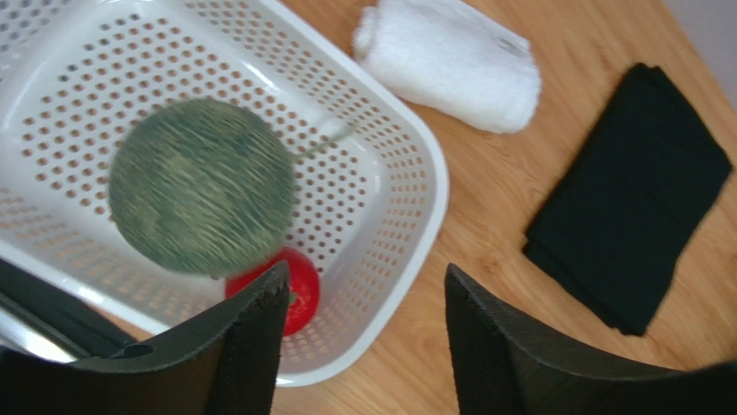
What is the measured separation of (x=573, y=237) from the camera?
492mm

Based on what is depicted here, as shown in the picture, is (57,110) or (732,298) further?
(732,298)

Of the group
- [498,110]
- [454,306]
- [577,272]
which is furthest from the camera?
[577,272]

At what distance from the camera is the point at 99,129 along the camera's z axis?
34.7cm

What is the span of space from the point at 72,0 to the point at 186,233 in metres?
0.219

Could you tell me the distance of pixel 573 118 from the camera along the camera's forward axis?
51.0 cm

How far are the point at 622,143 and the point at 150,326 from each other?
0.541 metres

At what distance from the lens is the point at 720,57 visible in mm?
567

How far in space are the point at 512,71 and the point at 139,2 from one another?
1.107ft

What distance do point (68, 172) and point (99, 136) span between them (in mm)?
37

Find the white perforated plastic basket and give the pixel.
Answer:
[418, 165]

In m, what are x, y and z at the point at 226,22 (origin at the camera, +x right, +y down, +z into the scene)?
(-0.116, -0.151, 0.349)

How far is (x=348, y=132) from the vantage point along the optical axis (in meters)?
0.408

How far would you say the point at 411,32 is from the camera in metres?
0.380

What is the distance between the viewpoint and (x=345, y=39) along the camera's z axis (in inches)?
16.53

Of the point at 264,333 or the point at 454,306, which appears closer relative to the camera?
the point at 264,333

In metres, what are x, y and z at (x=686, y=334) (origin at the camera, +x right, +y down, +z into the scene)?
(0.440, 0.175, 0.576)

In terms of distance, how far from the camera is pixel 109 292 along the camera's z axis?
27.6 centimetres
